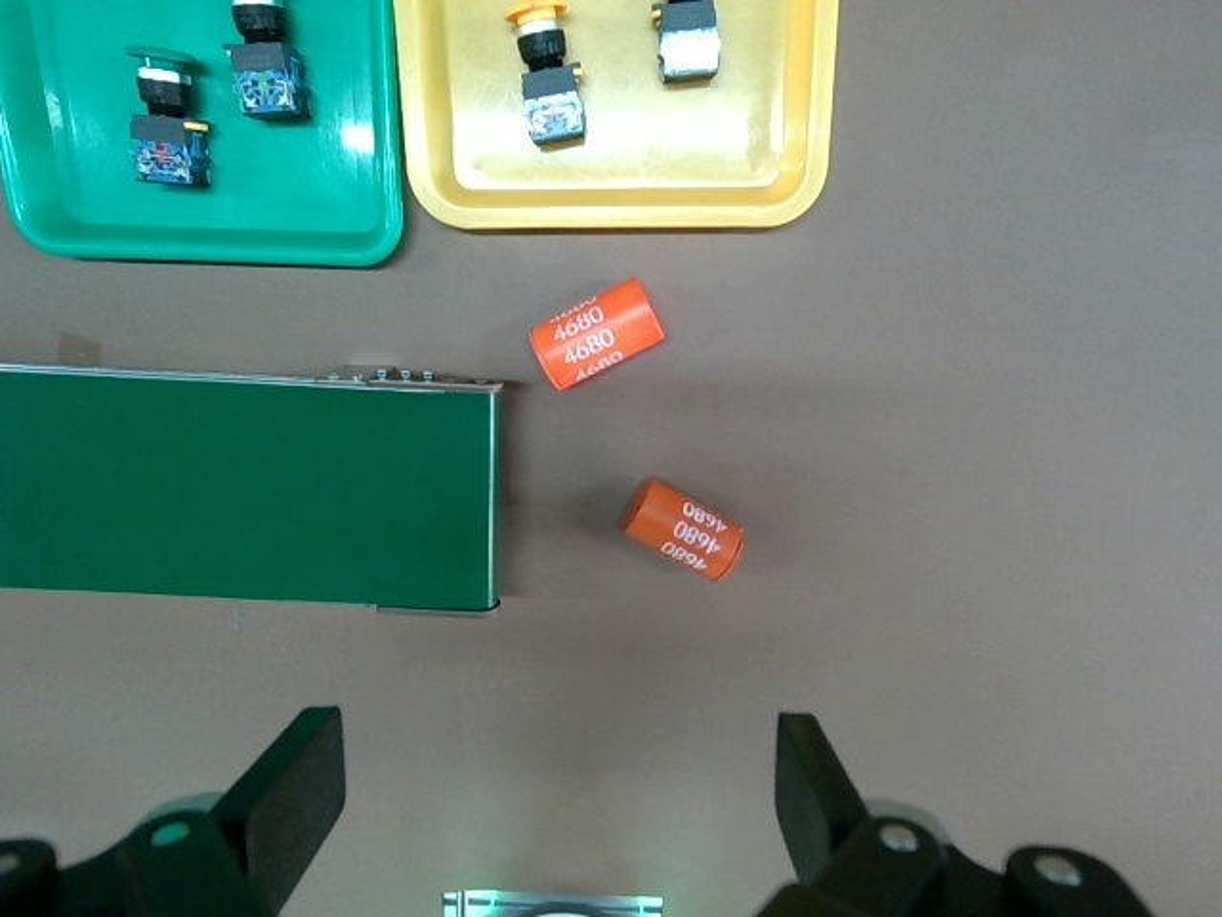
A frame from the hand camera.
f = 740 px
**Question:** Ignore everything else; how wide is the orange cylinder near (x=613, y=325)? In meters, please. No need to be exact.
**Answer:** 0.04 meters.

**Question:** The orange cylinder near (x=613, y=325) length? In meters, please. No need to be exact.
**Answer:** 0.08 meters.

